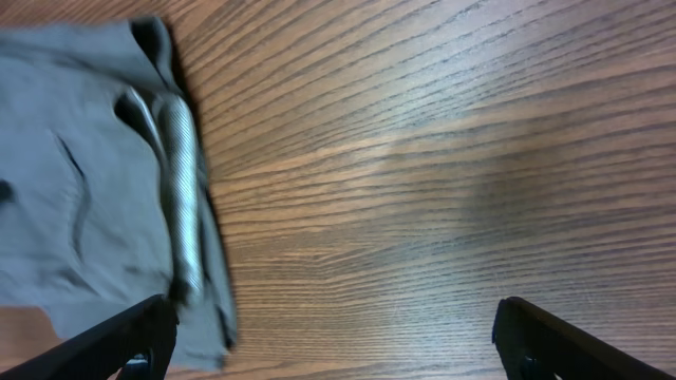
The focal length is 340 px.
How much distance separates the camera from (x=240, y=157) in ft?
0.844

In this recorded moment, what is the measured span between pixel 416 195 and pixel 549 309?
0.103 metres

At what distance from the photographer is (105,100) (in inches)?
9.85

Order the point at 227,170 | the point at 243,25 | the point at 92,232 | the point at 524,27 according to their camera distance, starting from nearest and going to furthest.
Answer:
the point at 524,27 → the point at 243,25 → the point at 227,170 → the point at 92,232

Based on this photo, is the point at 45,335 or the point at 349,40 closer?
the point at 349,40

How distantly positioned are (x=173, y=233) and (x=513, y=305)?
25.3cm

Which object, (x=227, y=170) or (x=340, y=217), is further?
(x=227, y=170)

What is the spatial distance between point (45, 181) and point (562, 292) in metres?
0.415

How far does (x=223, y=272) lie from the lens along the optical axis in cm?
28.3

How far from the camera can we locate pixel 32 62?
27.8 centimetres

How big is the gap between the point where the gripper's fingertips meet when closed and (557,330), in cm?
5.3

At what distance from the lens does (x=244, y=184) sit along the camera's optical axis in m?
0.261

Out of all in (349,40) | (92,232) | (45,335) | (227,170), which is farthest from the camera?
(45,335)

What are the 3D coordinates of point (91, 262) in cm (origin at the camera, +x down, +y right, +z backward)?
(6.8, -22.5, -31.4)

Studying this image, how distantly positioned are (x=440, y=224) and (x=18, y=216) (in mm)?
399

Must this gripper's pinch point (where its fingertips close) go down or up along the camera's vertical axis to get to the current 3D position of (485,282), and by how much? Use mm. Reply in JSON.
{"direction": "down", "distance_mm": 23}

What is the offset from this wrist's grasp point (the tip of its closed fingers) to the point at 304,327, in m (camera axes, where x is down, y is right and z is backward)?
(0.077, -0.024, -0.179)

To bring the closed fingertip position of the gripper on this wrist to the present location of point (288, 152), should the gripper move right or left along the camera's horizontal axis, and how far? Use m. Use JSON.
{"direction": "left", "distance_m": 0.032}

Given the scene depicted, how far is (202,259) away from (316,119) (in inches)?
6.09

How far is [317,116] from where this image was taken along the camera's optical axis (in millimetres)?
227

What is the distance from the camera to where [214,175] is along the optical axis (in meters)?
0.270

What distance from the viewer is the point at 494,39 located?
0.179 m

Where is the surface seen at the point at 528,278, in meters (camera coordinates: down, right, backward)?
(0.053, 0.115, -0.202)

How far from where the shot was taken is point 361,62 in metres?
0.208

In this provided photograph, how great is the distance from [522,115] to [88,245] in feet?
1.193

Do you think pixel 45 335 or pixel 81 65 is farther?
pixel 45 335

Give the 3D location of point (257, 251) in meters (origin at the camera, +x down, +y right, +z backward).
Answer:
(0.050, -0.062, -0.273)
